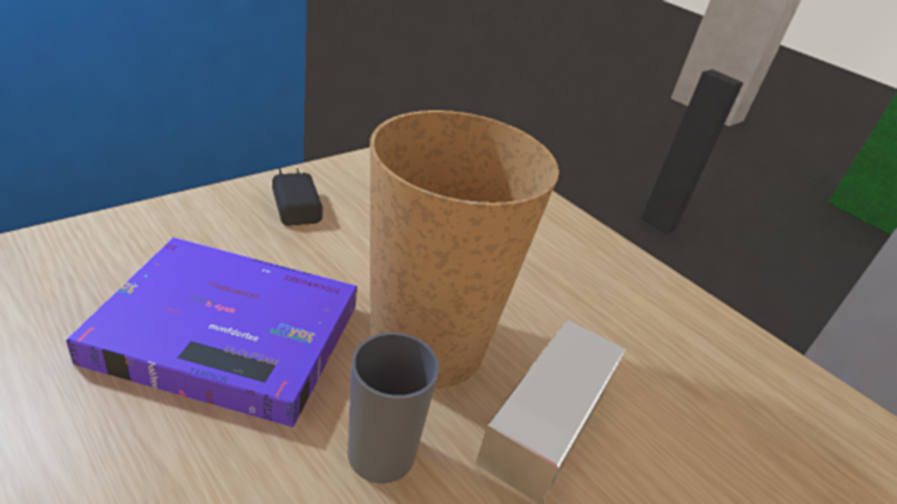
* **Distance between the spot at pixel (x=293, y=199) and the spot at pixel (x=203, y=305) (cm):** 11.6
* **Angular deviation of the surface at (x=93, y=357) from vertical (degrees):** 0
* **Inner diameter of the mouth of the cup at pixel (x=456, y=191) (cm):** 8.4
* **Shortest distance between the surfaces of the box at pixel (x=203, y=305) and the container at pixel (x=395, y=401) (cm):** 2.7
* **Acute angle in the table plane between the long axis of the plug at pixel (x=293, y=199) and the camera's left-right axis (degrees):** 69
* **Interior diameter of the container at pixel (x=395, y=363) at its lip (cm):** 3.4
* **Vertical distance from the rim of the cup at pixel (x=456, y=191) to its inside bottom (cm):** 12.3
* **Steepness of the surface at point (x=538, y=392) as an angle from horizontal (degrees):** 0
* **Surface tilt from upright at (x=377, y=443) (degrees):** 2
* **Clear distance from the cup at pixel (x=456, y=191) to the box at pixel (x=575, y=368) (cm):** 2.7
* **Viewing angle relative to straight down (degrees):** 54
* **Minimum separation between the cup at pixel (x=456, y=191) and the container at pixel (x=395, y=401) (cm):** 2.1
